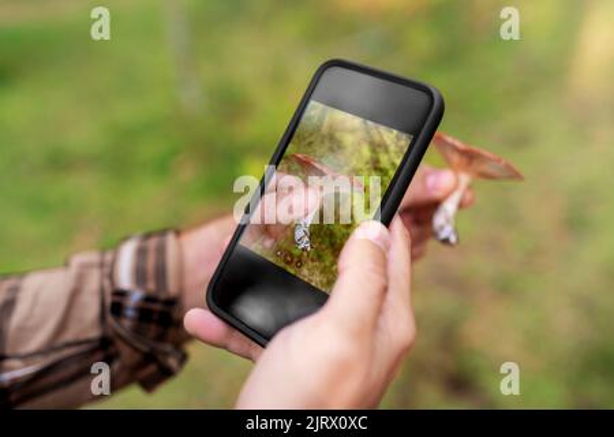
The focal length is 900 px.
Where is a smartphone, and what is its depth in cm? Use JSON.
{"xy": [329, 148], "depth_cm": 44.0}
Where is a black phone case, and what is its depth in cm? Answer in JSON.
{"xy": [389, 195], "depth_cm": 41.3}
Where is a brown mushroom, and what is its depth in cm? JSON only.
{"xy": [465, 175], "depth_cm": 49.4}
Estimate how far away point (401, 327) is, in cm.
36.9
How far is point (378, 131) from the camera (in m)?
0.427
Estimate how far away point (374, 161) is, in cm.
42.4
